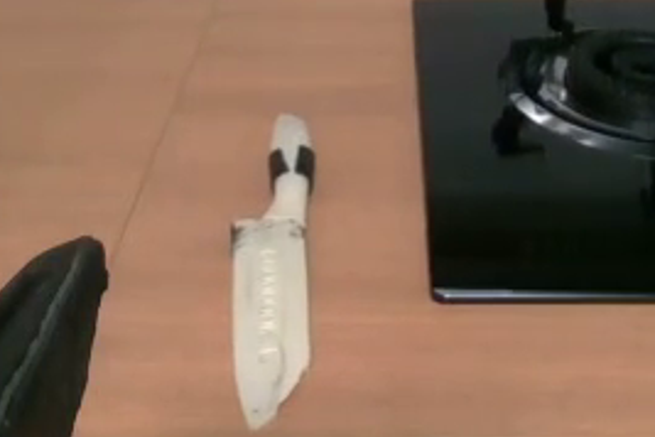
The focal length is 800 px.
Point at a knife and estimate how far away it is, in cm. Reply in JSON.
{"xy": [271, 327], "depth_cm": 42.9}
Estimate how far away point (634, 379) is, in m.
0.420
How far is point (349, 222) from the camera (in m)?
0.514
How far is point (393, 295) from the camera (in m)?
0.465
